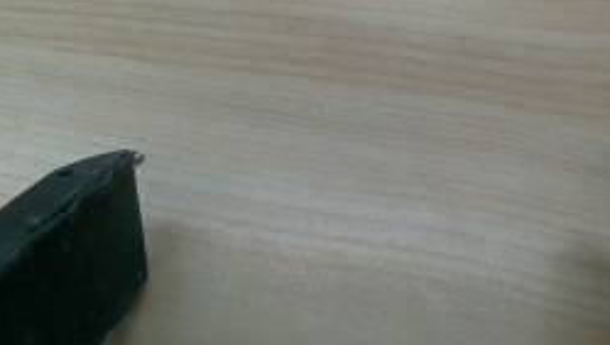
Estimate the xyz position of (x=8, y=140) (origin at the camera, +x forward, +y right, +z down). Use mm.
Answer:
(114, -60, -7)

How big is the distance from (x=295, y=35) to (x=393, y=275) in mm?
59

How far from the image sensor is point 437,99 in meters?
0.116

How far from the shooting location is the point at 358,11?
0.127m

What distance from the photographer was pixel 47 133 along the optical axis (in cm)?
11.4

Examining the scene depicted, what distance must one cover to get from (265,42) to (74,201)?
6.5 centimetres

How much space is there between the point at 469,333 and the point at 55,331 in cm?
6.7

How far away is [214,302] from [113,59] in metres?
0.059

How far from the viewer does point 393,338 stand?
3.80 inches

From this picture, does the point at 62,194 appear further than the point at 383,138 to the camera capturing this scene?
No

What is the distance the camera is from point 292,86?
11.8 cm

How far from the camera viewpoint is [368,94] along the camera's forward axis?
0.385 feet

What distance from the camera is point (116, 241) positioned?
79mm

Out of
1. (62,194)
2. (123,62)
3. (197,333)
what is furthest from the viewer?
(123,62)

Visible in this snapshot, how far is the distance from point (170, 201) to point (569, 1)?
0.108 meters

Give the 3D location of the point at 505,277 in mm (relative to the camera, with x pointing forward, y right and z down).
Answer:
(100, 39, 20)

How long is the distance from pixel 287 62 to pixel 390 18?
2.8 centimetres

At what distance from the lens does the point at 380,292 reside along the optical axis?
100 mm

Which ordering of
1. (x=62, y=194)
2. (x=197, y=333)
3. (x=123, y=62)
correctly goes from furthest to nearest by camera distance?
(x=123, y=62)
(x=197, y=333)
(x=62, y=194)

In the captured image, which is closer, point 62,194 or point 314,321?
point 62,194

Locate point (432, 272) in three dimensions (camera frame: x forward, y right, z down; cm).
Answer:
(10.1, 2.4, 1.9)

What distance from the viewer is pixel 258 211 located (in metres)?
0.107

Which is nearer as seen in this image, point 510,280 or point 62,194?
point 62,194
